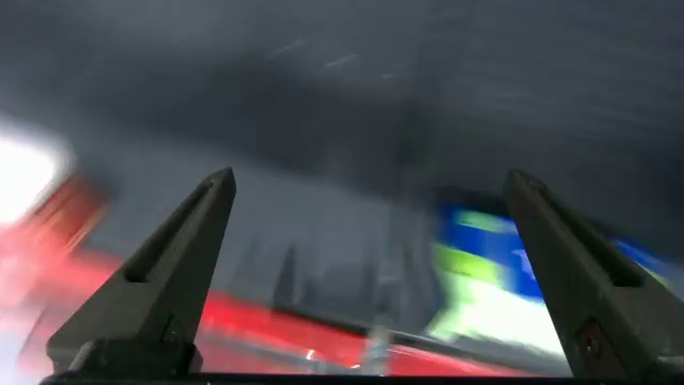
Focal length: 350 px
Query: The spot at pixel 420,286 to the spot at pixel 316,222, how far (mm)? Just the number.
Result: 115
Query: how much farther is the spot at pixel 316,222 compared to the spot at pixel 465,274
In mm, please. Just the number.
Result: 64
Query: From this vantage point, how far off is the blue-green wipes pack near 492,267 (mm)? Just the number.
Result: 286
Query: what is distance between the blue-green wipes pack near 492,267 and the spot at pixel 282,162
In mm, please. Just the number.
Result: 235
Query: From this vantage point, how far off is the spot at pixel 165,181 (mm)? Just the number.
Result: 362
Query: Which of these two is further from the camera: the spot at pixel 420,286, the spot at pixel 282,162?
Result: spot at pixel 282,162
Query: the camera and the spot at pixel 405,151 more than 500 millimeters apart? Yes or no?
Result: no
